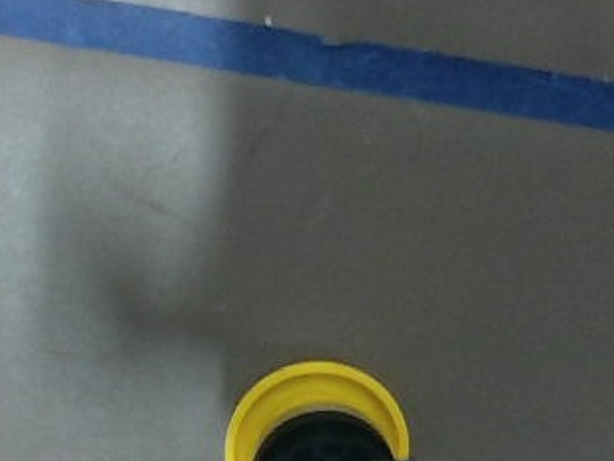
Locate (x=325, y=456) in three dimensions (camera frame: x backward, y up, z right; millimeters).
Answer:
(-172, -41, 3)

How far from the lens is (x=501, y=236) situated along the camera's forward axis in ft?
0.64

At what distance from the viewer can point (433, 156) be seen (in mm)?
191

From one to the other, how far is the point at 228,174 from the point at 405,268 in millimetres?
42

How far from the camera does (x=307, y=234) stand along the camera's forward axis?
0.633 ft

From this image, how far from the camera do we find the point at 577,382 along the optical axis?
205 mm

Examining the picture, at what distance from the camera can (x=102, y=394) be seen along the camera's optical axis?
0.645 ft

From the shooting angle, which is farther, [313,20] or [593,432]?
[593,432]

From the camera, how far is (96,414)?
0.20m

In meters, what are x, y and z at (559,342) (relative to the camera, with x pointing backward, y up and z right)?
(-0.203, -0.024, 0.054)

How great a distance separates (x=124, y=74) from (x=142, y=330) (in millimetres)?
53

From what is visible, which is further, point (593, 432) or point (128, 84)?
point (593, 432)

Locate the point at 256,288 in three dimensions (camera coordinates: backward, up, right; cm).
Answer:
(-19.4, -1.2, -1.1)

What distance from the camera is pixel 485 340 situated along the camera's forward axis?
0.20m

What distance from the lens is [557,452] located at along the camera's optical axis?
208 mm

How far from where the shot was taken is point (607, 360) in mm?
204

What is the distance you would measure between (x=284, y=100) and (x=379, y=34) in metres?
0.02

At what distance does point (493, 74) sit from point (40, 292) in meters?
0.10

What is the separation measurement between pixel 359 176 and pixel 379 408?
49 mm
